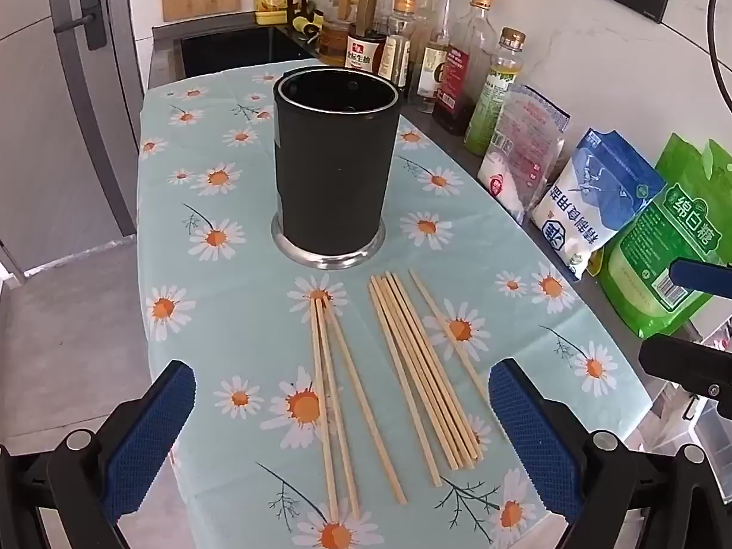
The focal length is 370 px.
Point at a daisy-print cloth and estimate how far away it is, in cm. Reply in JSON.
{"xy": [225, 305], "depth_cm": 32.0}
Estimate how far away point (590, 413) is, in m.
0.268
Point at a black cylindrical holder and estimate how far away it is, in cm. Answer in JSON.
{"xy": [338, 117], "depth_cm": 24.6}
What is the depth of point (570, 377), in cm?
29.3
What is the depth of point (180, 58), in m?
0.751
